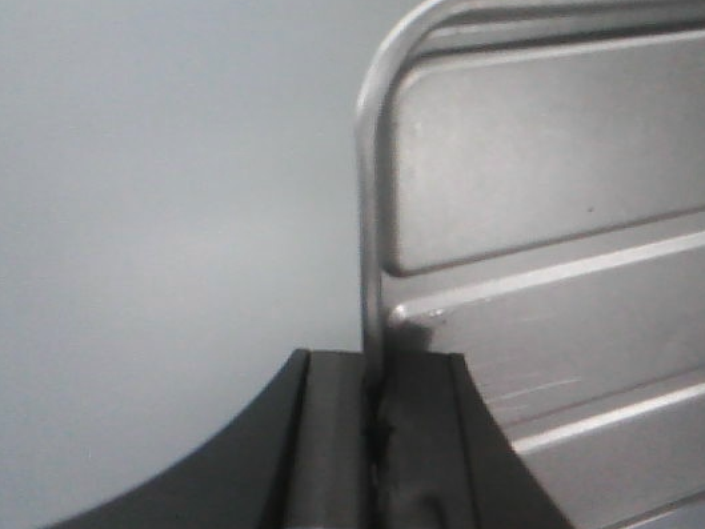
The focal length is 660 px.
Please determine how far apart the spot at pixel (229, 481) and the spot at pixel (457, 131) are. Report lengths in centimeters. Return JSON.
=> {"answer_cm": 8}
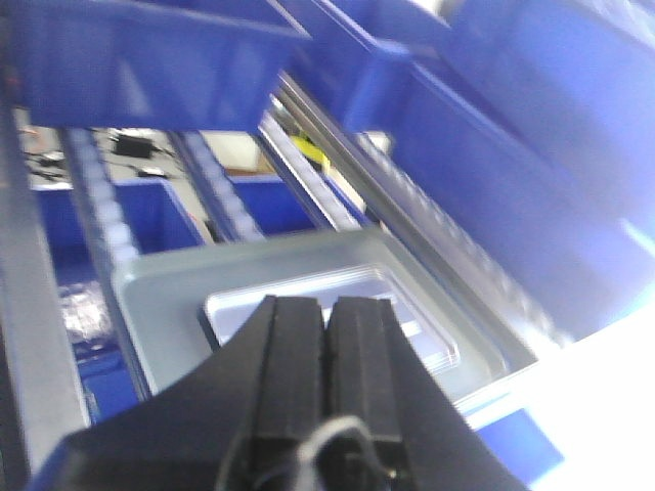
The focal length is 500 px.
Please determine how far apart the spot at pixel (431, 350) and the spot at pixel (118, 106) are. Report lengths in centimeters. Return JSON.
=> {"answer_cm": 46}
